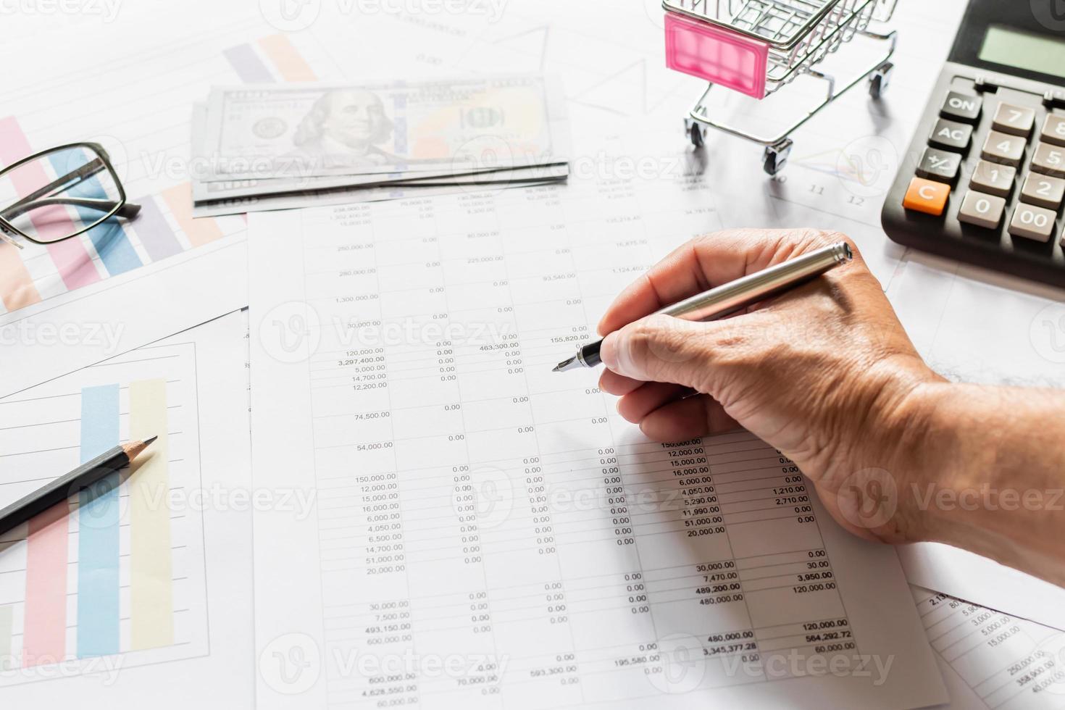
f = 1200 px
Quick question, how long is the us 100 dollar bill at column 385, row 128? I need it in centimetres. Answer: 15.8 centimetres.
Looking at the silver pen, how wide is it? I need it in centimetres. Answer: 1.0 centimetres.
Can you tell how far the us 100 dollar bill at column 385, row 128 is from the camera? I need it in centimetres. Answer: 53.1 centimetres.
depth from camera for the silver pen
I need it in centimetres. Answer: 43.3 centimetres.
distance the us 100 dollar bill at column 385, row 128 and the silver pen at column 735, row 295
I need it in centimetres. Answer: 18.6 centimetres.
